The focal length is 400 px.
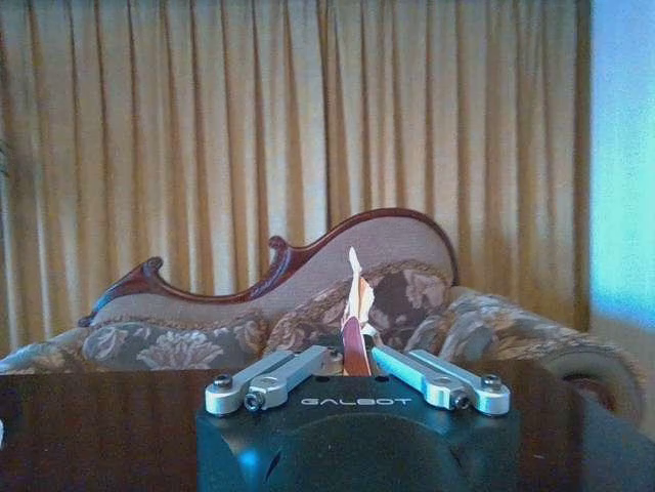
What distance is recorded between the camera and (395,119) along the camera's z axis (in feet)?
7.700

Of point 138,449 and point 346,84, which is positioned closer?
point 138,449

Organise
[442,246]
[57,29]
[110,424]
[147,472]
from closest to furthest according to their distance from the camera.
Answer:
[147,472]
[110,424]
[442,246]
[57,29]

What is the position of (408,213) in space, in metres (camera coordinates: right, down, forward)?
(0.386, -0.156, 1.819)

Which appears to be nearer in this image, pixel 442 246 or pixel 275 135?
pixel 442 246

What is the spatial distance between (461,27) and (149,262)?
214.3 cm

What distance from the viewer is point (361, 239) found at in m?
1.780

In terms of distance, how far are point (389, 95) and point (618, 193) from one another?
1.264 metres

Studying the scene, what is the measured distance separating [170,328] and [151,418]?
1186 millimetres

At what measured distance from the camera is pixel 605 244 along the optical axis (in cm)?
187.1

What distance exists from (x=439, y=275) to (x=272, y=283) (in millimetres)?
728

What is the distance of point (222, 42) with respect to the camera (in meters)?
2.262

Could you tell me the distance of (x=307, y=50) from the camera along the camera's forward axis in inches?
89.07

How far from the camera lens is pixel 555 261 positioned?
2.404m

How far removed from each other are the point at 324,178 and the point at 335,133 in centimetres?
28.0

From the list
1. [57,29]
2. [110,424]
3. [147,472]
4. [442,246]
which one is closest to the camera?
[147,472]

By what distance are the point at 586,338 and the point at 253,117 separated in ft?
6.381

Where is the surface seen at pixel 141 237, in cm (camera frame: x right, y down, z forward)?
(-105.9, -6.3, 232.6)

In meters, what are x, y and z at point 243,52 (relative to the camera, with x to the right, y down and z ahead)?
(-0.458, -1.110, 2.268)

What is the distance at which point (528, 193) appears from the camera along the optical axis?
238.2 cm

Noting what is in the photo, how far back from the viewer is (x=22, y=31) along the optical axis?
2.228m

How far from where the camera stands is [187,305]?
1770mm
